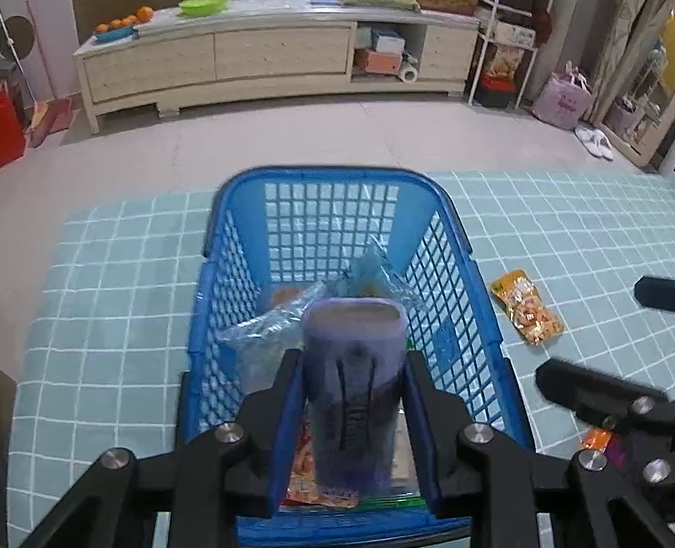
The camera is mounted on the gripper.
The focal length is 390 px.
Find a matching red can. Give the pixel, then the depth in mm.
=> no matching red can visible
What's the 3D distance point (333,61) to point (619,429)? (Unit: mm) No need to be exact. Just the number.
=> 1593
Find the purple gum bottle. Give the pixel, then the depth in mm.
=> (353,391), 103 millimetres
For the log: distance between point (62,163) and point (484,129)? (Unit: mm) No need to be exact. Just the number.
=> 1769
